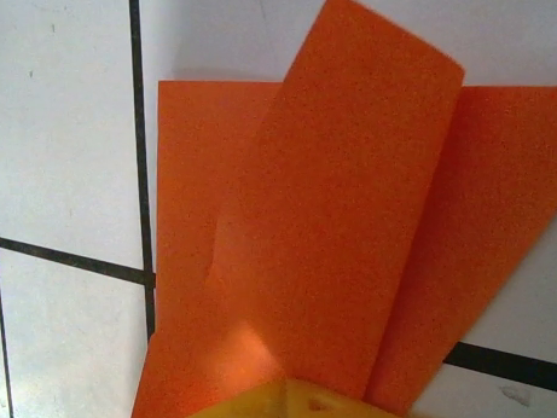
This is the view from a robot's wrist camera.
> For the point at <299, 163> and the point at <111, 123>, whose distance to the camera is larger?
point at <111, 123>
> So how far away from us is the point at <413, 104> in this picture? I need it in centimeters.
7.2
> how about the point at <299, 332>, is it farther than 20 cm from the camera
No.
> How far off is the point at <67, 75> from the point at <539, 30>? I need it in centimeters.
12.0
> So how far is the point at <299, 163> from the point at <413, 104>? I need it in centimeters.
2.2
> Please tell me the depth of the point at <337, 381> as seen from the camera. I need it in centimeters.
8.3
